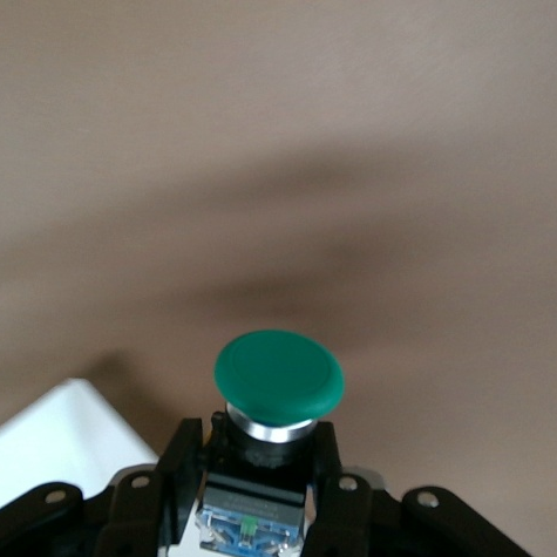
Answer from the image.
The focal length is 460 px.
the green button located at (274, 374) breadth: 4 centimeters
